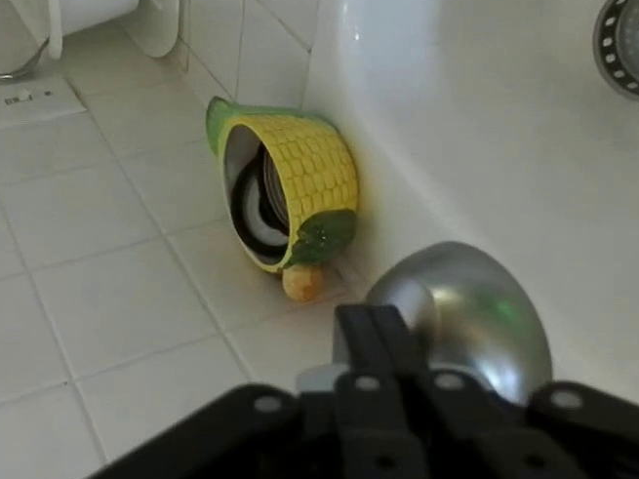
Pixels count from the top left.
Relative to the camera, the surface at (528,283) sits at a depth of 440 mm.
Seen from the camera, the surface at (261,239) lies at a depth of 559 mm.
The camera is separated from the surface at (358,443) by 102 mm.
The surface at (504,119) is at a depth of 543 mm.
